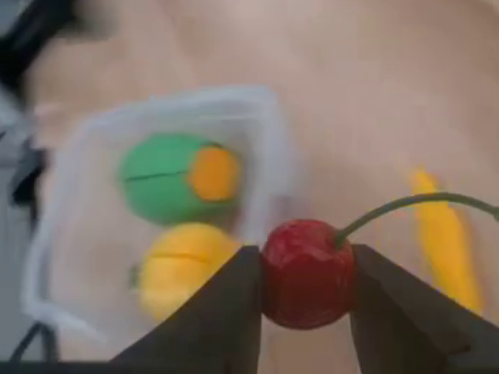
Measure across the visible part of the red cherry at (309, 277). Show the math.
True span ≈ 2.4 cm
Edge pixels: (309, 219), (309, 329)
Span in pixels = 329 - 219 = 110 px
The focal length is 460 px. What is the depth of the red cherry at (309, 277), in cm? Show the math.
Distance = focal length * true span / span in pixels = 460 * 2.4 / 110 = 10.0 cm
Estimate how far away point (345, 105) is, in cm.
23.5
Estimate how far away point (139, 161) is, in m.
0.25
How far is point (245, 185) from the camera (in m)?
0.24
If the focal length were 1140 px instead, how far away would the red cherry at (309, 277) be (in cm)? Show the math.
Distance = focal length * true span / span in pixels = 1140 * 2.4 / 110 = 24.9 cm
